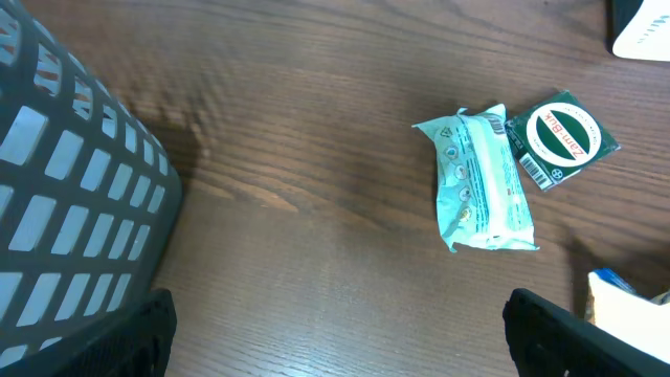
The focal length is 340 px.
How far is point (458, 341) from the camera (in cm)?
25.9
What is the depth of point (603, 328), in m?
0.25
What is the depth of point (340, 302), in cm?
27.5
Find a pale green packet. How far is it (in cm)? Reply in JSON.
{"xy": [485, 221], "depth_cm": 24.8}
